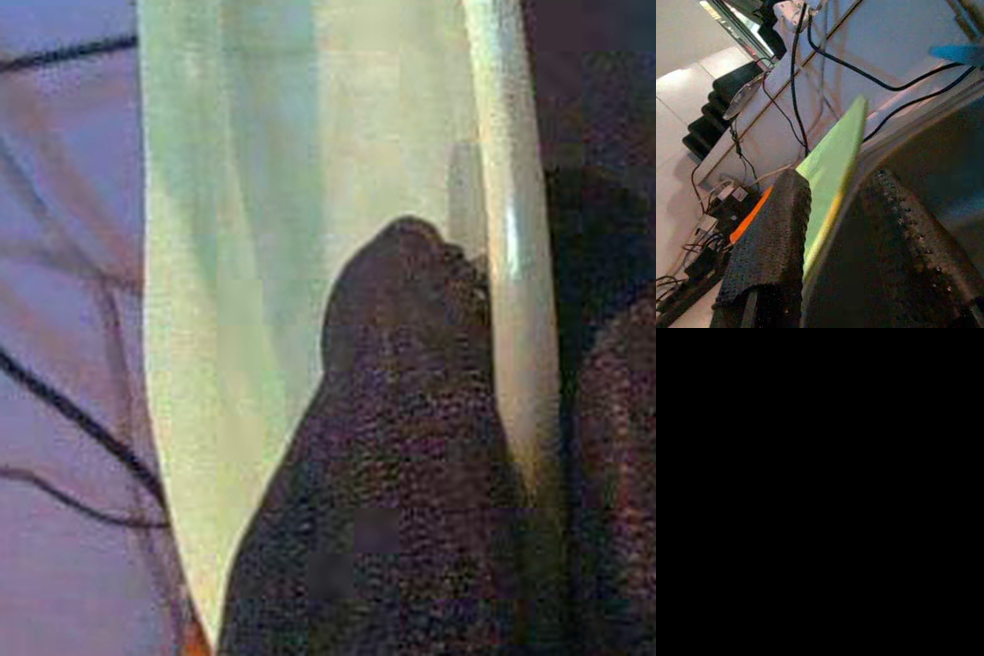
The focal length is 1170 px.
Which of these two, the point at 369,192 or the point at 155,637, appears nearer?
the point at 369,192

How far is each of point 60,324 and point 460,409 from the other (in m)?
0.512

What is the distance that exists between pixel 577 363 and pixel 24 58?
49.2 centimetres

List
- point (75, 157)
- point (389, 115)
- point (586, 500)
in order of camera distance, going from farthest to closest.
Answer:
point (75, 157) > point (389, 115) > point (586, 500)

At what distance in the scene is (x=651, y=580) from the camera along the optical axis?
0.062m

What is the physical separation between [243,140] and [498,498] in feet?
0.513

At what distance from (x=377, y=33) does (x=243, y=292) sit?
0.077 m

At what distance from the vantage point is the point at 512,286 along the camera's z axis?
0.075m

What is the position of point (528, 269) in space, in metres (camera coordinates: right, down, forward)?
(0.013, -0.004, 0.076)

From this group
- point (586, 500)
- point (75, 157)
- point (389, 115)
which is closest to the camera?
point (586, 500)

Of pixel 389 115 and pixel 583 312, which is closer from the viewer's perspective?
pixel 583 312

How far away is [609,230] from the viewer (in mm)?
81

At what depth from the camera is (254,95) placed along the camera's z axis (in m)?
0.208

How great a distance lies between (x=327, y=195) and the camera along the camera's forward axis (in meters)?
0.189

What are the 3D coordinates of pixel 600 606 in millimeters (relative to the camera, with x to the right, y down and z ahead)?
(15, 15, 65)

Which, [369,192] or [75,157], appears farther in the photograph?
[75,157]

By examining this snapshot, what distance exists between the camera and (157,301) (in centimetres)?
25.5

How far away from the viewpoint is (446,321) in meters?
0.077

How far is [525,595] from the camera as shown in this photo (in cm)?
7.0

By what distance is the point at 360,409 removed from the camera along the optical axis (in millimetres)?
72

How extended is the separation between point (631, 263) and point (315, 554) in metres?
0.029

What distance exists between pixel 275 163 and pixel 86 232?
0.368 m

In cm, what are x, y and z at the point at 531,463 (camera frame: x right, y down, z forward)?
(1.3, 0.8, 7.3)
